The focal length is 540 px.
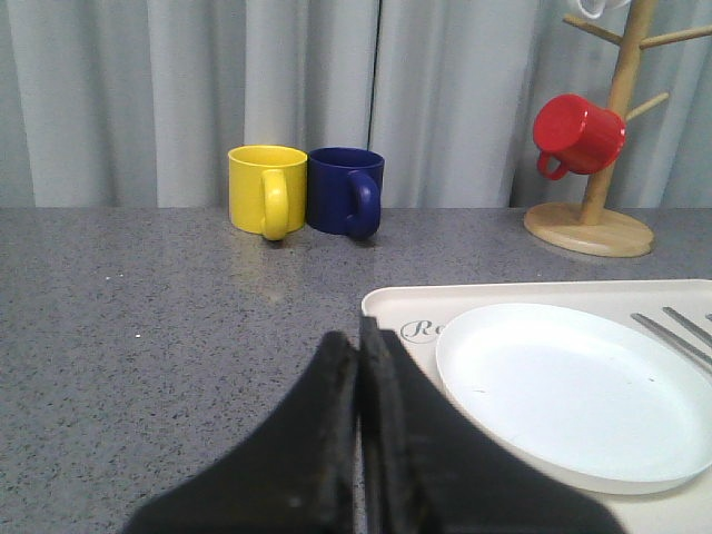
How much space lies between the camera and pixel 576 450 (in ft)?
1.10

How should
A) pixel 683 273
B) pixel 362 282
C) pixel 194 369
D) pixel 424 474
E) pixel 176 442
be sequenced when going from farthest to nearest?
pixel 683 273 → pixel 362 282 → pixel 194 369 → pixel 176 442 → pixel 424 474

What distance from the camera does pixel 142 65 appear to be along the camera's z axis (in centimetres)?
62.2

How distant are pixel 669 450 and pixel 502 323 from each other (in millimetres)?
146

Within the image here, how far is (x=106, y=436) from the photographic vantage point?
32.4 centimetres

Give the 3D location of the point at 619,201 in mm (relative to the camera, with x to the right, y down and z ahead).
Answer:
(375, -58, 785)

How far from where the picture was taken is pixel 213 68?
0.64 m

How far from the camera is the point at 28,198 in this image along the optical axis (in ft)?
2.14

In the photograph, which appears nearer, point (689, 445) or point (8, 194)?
point (689, 445)

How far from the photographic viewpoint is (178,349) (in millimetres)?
406

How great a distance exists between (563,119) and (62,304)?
50.6 cm

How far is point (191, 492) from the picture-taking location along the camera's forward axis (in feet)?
0.20

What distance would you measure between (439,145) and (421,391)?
2.103 ft

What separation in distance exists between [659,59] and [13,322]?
2.511 ft

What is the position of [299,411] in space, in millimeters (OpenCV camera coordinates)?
(-9, 26, 84)

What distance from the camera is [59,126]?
0.62m

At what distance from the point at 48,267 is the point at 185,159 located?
7.95 inches

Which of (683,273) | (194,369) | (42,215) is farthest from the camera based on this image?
(42,215)

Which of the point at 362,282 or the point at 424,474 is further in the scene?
the point at 362,282

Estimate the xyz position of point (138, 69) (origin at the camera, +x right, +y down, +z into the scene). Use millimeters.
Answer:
(-248, -196, 625)

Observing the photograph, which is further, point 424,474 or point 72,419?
point 72,419

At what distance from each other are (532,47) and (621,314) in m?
0.33

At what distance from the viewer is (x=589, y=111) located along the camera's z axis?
55.5 cm
